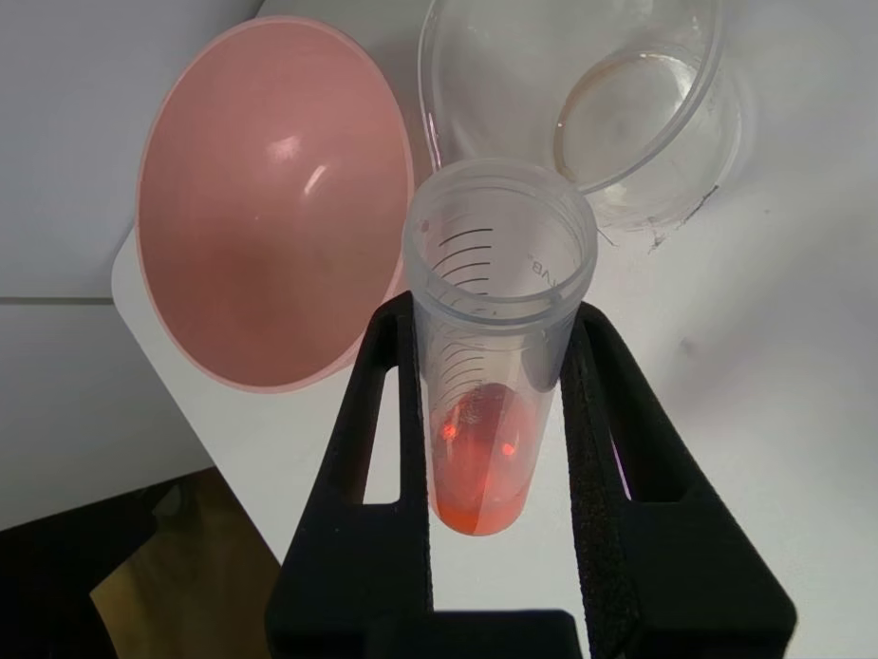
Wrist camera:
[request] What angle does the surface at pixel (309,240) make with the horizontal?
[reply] About 16 degrees
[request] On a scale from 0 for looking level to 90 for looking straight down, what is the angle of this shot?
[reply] About 62 degrees
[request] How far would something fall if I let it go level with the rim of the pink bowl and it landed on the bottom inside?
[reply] About 7cm
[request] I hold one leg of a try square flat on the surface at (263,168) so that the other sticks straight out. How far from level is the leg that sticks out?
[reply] About 39 degrees
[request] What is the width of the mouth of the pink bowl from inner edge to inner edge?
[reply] About 13cm
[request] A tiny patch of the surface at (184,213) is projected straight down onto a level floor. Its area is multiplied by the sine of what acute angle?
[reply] About 21 degrees
